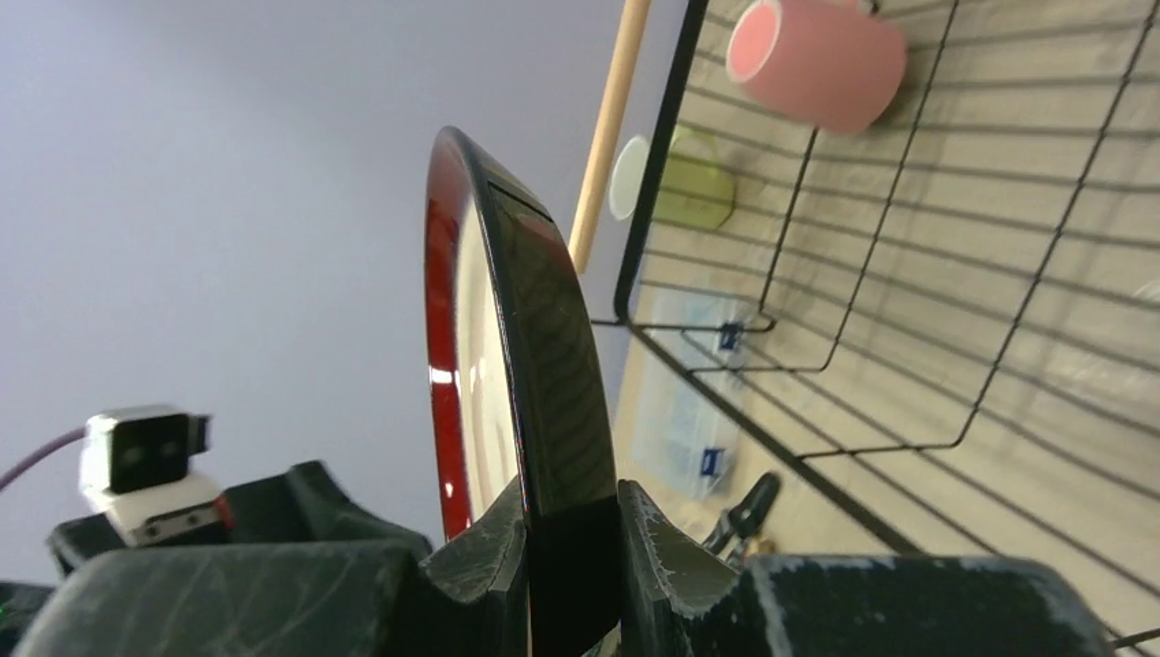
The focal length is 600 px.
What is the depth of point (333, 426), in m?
0.713
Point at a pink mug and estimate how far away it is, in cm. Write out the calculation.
Location: (815, 58)
Endpoints: (733, 30), (899, 86)
Size in the image = √((899 − 733)² + (86 − 30)²) = 175 px
Actual size ≈ 12.2 cm
Depth = focal length × actual size / size in the image = 600 × 12.2 / 175 = 41.8 cm
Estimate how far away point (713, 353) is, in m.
0.570
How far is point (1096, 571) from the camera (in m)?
0.301
